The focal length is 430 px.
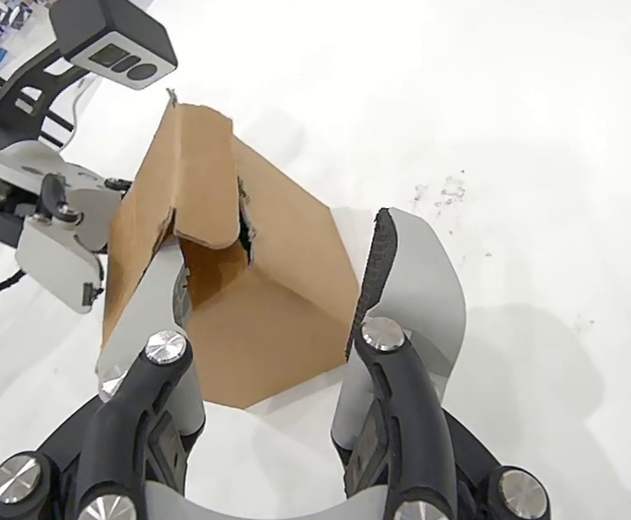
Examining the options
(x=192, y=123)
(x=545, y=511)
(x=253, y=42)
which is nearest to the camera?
(x=545, y=511)

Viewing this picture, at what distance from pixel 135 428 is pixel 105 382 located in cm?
1.4

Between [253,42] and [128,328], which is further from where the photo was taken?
[253,42]

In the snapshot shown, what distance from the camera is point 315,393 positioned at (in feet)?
0.633

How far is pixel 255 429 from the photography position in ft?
0.666

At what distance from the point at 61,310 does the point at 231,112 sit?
227 millimetres

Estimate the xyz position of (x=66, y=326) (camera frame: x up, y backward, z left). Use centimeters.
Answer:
(-5.6, -35.3, 21.1)

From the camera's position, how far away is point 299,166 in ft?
0.865

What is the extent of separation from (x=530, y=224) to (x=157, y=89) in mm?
429

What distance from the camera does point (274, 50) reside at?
1.121 ft

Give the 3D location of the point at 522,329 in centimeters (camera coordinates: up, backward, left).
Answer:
(-2.4, -15.7, -7.0)

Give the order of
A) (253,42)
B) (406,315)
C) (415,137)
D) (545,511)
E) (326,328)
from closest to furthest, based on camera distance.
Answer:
(545,511) → (406,315) → (326,328) → (415,137) → (253,42)

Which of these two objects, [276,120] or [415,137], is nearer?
[415,137]

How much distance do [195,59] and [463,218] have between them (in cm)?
36.0

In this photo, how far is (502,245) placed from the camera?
173 mm

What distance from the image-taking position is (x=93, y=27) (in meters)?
0.193

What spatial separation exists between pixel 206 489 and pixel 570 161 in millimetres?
211

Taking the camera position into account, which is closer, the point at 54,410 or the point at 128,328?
the point at 128,328

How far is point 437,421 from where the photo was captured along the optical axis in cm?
7.5

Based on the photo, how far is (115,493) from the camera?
6.2 cm

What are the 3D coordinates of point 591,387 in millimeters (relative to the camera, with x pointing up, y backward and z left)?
(-39, -139, -83)

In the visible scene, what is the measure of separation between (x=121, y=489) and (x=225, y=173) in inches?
3.74

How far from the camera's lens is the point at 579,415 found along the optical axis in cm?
13.8
